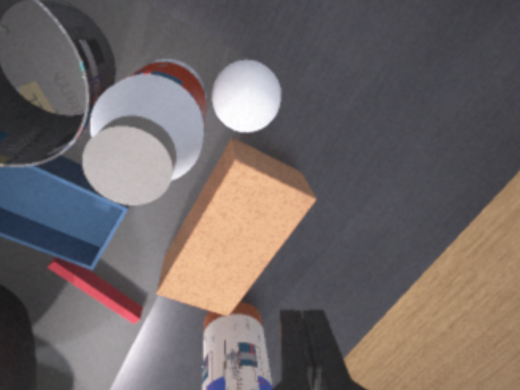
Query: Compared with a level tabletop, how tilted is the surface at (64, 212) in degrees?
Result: 0
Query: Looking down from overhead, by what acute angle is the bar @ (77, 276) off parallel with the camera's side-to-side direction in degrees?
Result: 55
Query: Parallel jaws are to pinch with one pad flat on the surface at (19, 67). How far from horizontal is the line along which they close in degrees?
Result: 90
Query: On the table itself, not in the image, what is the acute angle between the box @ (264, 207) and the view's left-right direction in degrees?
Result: 59
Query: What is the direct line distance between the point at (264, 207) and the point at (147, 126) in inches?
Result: 4.6
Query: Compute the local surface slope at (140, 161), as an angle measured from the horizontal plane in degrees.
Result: 0
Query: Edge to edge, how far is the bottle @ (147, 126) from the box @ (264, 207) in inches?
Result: 1.0
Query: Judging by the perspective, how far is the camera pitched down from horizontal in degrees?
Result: 59
